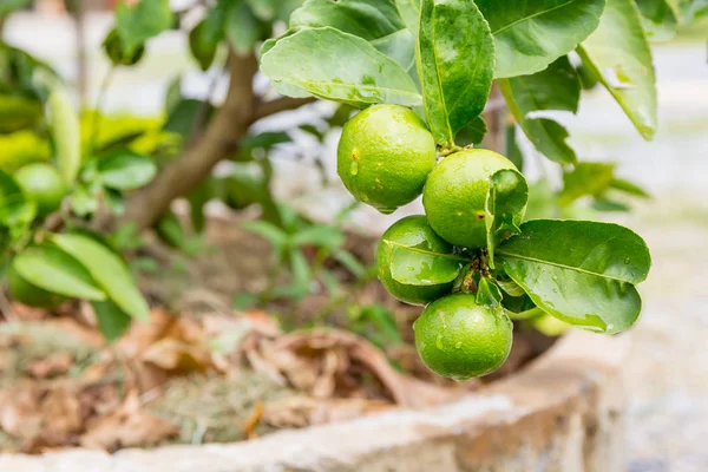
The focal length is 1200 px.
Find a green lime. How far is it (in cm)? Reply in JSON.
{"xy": [386, 156], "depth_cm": 49.9}
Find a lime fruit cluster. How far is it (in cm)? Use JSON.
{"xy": [441, 233], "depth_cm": 50.4}
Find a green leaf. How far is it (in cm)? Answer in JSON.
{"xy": [338, 70], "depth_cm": 51.5}
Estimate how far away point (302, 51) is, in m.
0.511
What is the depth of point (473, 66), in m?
0.515
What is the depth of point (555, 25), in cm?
53.8
